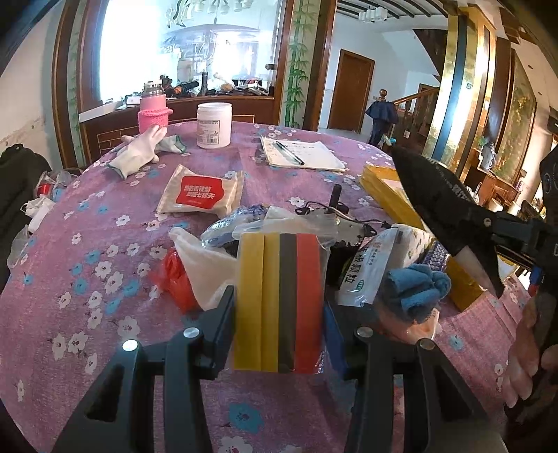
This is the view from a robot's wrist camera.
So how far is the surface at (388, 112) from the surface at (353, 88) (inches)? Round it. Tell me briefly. I get 86 inches.
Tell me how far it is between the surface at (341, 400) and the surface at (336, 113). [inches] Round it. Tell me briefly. Straight line: 204 inches.
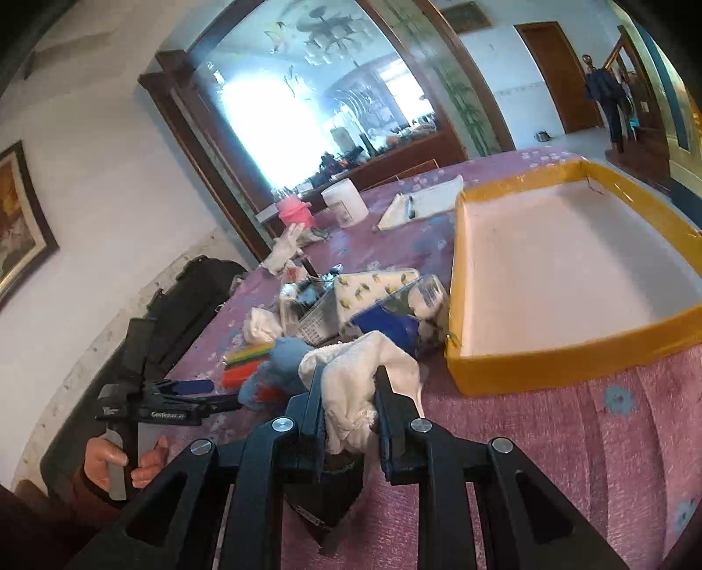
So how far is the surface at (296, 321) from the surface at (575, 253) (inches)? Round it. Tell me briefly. I get 12 inches.
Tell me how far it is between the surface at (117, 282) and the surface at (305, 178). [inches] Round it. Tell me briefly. Straight line: 52 inches.
